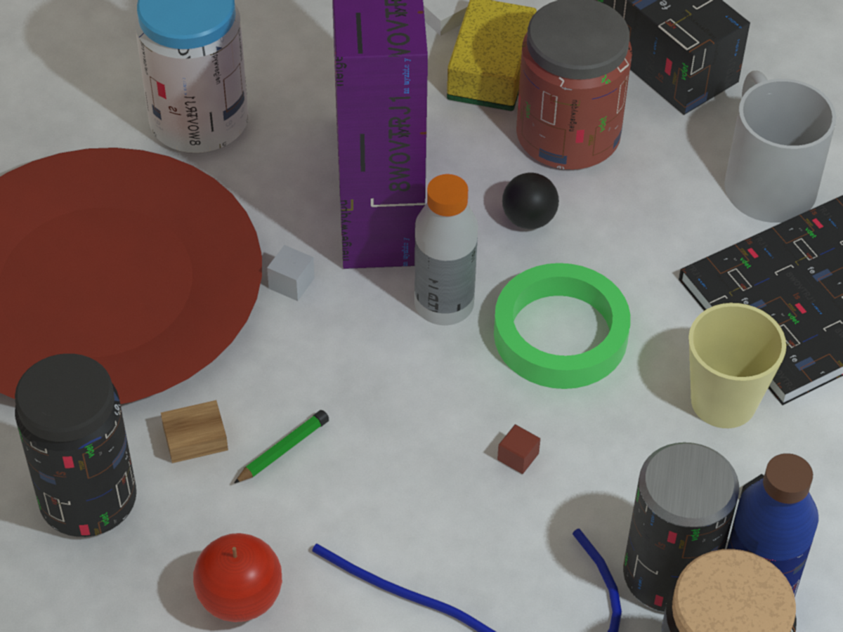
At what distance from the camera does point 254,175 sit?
5.299 feet

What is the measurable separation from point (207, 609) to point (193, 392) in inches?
7.90

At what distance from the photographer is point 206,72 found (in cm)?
155.2

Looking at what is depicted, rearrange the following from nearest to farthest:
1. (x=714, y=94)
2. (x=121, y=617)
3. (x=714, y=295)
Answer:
1. (x=121, y=617)
2. (x=714, y=295)
3. (x=714, y=94)

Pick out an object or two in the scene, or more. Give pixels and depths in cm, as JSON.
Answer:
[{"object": "plate", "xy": [122, 267], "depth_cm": 154.9}, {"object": "mug", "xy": [772, 167], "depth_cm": 154.0}]

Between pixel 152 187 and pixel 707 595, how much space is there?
60.6 cm

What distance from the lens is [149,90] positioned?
5.210 feet

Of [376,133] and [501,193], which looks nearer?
[376,133]

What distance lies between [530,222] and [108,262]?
1.097 ft

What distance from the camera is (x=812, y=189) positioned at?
61.94 inches

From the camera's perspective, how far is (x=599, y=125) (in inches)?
62.20

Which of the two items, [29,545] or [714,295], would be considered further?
[714,295]

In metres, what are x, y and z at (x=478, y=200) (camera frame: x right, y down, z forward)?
(0.046, -0.094, 1.601)

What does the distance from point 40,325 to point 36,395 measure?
0.209m

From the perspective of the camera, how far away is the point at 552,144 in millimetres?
1596

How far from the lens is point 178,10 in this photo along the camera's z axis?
5.054 ft

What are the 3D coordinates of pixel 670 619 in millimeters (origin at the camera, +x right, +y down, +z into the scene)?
(156, 191, 1236)

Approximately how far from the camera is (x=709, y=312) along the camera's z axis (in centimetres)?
143.7
